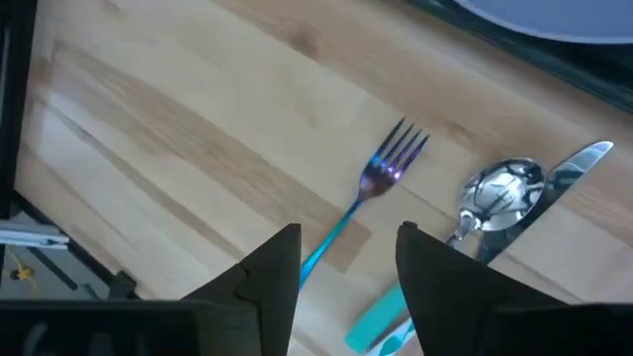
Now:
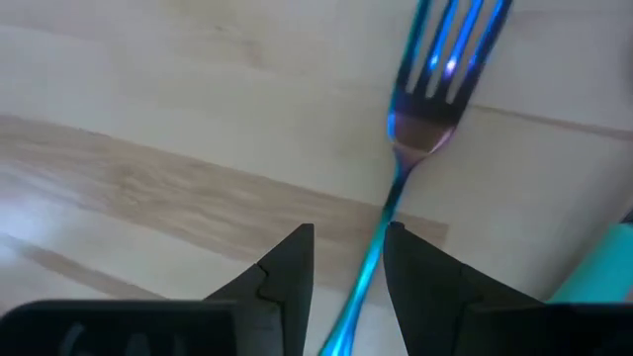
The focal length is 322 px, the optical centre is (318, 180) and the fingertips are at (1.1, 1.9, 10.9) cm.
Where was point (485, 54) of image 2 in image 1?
[409, 163]
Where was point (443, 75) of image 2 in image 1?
[390, 166]
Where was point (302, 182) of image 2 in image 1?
[309, 187]
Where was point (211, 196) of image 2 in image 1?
[260, 177]
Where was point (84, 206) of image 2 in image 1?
[181, 155]
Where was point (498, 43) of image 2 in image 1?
[415, 160]
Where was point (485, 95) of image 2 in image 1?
[404, 182]
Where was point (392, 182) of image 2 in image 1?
[353, 203]
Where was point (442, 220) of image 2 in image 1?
[370, 229]
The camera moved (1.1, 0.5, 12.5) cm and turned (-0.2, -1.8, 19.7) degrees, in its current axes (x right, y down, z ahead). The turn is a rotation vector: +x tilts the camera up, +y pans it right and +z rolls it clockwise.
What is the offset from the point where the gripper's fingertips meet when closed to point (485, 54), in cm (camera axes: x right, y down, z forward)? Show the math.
Match in image 1: (409, 163)
Lens distortion: small
Corrected for the turn = (409, 163) rotated by (0.2, 1.8, -19.7) degrees = (408, 130)
Shift in x = 408 − 485 = -77 px
Pixels from centre = 408 − 318 = 90 px
Depth = (focal length × move right − pixels from centre × move ahead) ÷ shift = (322 × 1.1 − 90 × 12.5) ÷ (-77) = (354.2 − 1125) ÷ (-77) = -770.8 ÷ (-77) = 10.0 cm
Right of the camera = (x − centre x) × depth ÷ focal length = (485 − 318) × 10.0 ÷ 322 = 5.2 cm
Down from the camera = (y − centre y) × depth ÷ focal length = (54 − 180) × 10.0 ÷ 322 = -3.9 cm
From the fingertips = (right, down, depth) − fingertips = (5.2, -3.9, 10.0) − (1.1, 1.9, 10.9) = (4.1, -5.8, -0.9) cm
Between the fingers? no
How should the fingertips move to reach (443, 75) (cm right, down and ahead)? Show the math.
Match in image 1: (390, 166)
Lens distortion: small
Corrected for the turn = (390, 166) rotated by (0.2, 1.8, -19.7) degrees = (391, 139)
Shift in y = 139 − 75 = 64 px
Pixels from centre = 139 − 180 = -41 px
Depth = (focal length × move down − pixels from centre × move ahead) ÷ shift = (322 × 0.5 − (-41) × 12.5) ÷ 64 = (161 − (-512.5)) ÷ 64 = 673.5 ÷ 64 = 10.5 cm
Right of the camera = (x − centre x) × depth ÷ focal length = (443 − 318) × 10.5 ÷ 322 = 4.1 cm
Down from the camera = (y − centre y) × depth ÷ focal length = (75 − 180) × 10.5 ÷ 322 = -3.4 cm
From the fingertips = (right, down, depth) − fingertips = (4.1, -3.4, 10.5) − (1.1, 1.9, 10.9) = (3.0, -5.3, -0.4) cm
Between the fingers? no
